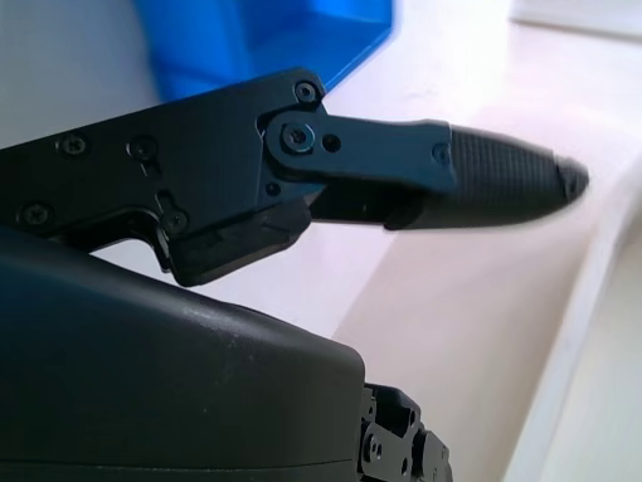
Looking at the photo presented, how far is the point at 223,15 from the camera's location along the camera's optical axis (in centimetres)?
21.1

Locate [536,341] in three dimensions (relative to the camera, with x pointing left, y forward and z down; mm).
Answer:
(-293, 668, 137)

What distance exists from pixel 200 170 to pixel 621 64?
99.9cm

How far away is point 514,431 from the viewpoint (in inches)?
24.11

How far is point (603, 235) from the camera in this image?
617 mm

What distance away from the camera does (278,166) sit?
8.3cm

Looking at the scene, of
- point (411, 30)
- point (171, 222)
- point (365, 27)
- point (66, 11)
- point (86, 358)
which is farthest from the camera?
point (411, 30)

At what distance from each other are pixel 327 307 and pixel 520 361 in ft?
0.991

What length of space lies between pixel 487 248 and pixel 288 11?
0.547 meters

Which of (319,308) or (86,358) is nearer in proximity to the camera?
(86,358)

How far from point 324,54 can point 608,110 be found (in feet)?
2.373

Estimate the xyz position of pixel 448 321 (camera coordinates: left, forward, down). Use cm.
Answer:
(-18.5, 71.5, 11.6)

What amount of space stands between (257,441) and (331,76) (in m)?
0.235

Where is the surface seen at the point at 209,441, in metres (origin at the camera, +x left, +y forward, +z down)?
(0.015, 0.066, 0.026)

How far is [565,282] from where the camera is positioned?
697mm

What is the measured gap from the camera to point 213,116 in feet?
0.268

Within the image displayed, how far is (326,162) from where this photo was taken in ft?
0.279

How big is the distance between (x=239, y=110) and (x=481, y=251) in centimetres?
72.5

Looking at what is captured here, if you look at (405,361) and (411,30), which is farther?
(405,361)

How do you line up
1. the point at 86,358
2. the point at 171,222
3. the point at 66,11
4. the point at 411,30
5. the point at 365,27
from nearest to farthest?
the point at 86,358, the point at 171,222, the point at 66,11, the point at 365,27, the point at 411,30

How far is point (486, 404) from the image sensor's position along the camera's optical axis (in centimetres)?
64.1

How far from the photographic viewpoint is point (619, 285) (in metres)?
0.705

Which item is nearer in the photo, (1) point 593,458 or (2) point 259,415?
(2) point 259,415
